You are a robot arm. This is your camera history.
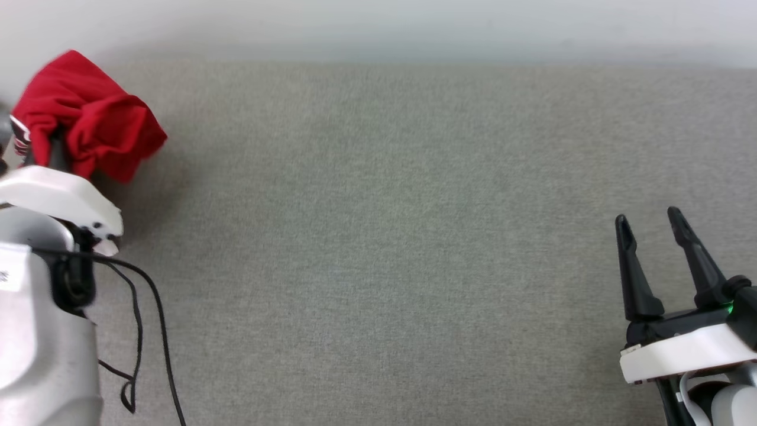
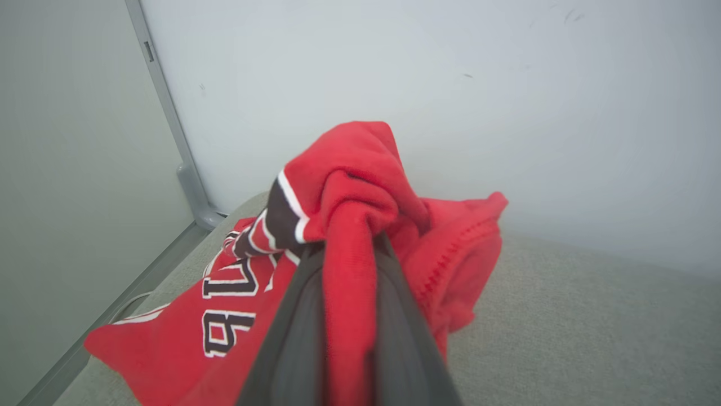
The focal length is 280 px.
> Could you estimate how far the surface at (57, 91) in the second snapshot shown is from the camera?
41.1 cm.
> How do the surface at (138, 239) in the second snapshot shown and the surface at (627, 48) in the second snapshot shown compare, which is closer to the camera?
The surface at (627, 48) in the second snapshot shown.
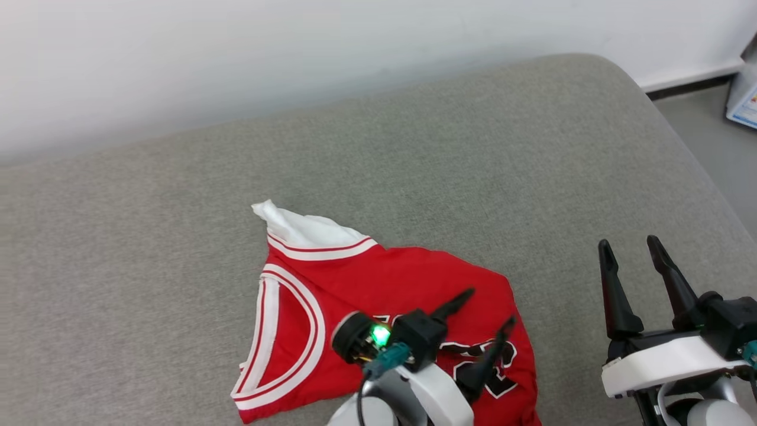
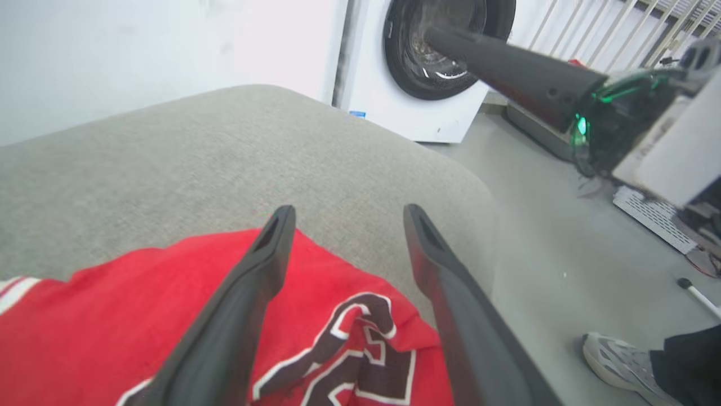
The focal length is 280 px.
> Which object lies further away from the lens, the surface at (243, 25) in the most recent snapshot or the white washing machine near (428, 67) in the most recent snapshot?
The white washing machine near (428, 67) in the most recent snapshot.
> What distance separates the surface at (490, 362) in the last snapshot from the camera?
5.3 cm.
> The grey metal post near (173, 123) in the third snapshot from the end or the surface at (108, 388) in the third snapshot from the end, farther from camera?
The grey metal post near (173, 123) in the third snapshot from the end.
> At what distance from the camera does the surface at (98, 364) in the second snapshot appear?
23.3 cm.
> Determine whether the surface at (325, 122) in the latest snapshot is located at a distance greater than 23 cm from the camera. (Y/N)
Y.
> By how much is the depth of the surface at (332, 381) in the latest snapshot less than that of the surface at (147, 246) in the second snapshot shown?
49.8 cm.
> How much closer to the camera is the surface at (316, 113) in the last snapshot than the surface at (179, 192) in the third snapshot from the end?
22.3 cm.
